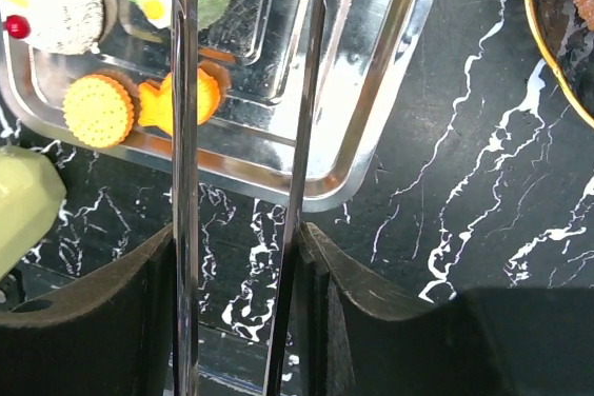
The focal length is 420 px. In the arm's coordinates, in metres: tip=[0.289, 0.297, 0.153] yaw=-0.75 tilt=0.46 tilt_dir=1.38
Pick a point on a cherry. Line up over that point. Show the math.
Cherry: pixel (18, 26)
Going straight down, the gripper lands at: (297, 113)
Gap right in the picture ≈ -0.154 m
Gap up in the picture ≈ 0.052 m
Picture right, in the arm's axes = (cos(yaw), sin(yaw)) = (cos(-0.75), sin(-0.75)) = (0.732, -0.682)
Picture up, in the arm's axes = (-sin(yaw), cos(yaw)) = (0.682, 0.732)
Move = gap right * picture right + gap up * picture up = -0.154 * (0.732, -0.682) + 0.052 * (0.682, 0.732) = (-0.077, 0.143) m
Goal = tip + move = (0.289, 0.297) + (-0.077, 0.143) = (0.212, 0.440) m
Distance to move = sqrt((-0.077)^2 + 0.143^2) = 0.162 m
Lined up already (within 0.02 m)? 0.162 >= 0.02, so no
